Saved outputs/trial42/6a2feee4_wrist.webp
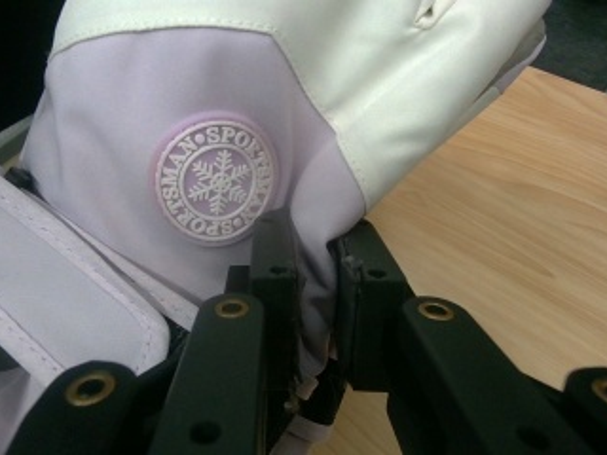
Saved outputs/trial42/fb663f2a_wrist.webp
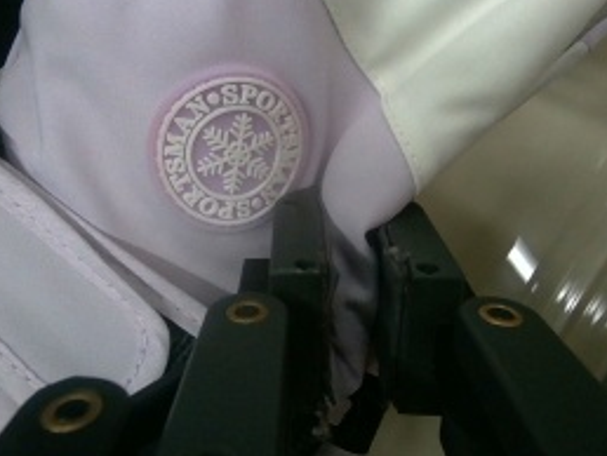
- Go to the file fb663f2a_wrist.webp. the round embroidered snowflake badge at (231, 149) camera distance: 8.7 centimeters.
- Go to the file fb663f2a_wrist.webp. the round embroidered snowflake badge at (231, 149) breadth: 2.5 centimeters.
